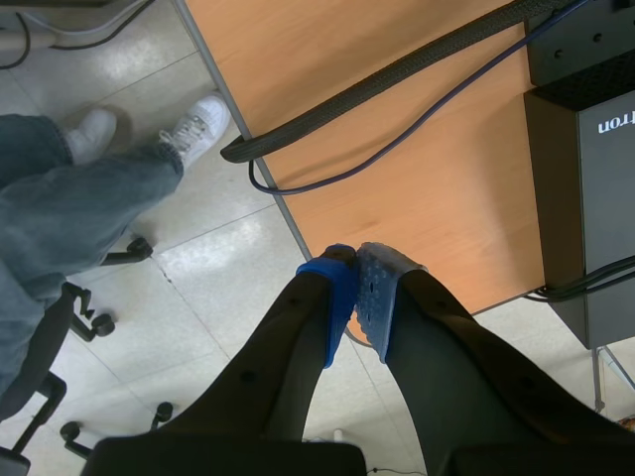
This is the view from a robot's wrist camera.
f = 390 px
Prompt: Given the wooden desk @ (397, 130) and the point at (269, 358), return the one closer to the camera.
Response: point at (269, 358)

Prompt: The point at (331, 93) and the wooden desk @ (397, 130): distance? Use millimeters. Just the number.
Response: 65

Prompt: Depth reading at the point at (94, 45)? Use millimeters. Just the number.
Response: 926

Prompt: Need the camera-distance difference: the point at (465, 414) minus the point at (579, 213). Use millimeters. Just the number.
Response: -230

